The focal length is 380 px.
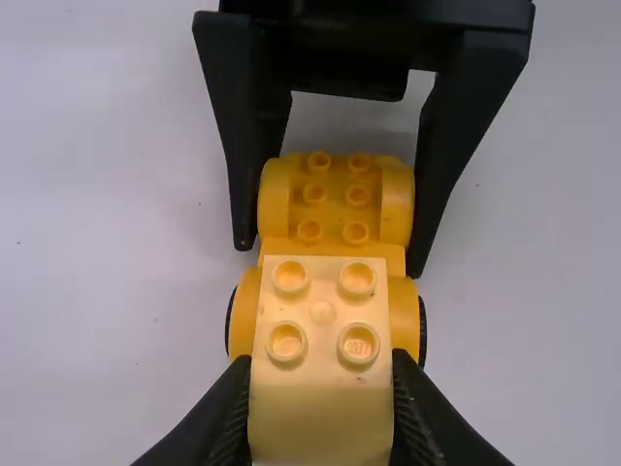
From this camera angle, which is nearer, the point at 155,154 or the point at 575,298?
the point at 575,298

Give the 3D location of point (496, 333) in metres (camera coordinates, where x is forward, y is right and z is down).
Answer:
(0.136, 0.064, 0.035)

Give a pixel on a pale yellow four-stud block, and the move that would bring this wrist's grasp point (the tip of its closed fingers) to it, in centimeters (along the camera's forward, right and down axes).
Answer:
(322,335), offset (-0.7, 0.0, -1.2)

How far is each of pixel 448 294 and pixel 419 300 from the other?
3.3 cm

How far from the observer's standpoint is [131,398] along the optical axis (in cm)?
12.9

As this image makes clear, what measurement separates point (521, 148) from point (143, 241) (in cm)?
18.0

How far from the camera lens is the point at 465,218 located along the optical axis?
0.162 metres

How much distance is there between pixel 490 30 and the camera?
0.341 feet

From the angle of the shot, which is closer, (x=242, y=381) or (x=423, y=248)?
(x=242, y=381)

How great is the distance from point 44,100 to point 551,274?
27.1cm

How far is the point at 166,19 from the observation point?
250 mm

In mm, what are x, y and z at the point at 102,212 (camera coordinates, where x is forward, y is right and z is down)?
(171, -98, -11)

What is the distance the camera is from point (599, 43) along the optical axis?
0.220m

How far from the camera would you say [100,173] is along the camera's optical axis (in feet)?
0.600

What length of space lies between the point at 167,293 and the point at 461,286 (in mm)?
115

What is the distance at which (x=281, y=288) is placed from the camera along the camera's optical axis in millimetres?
92

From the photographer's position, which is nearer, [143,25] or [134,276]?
[134,276]

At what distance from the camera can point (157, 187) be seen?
177mm
